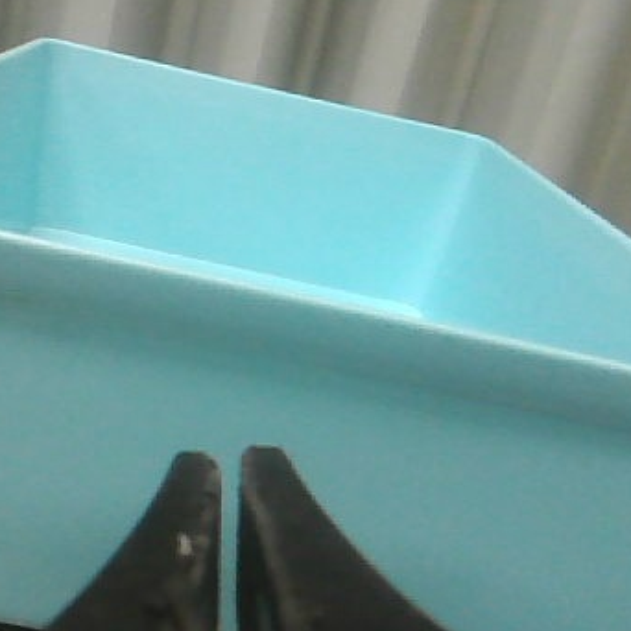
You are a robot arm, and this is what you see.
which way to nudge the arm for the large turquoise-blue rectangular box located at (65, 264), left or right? left
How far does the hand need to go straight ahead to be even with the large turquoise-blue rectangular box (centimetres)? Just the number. 8
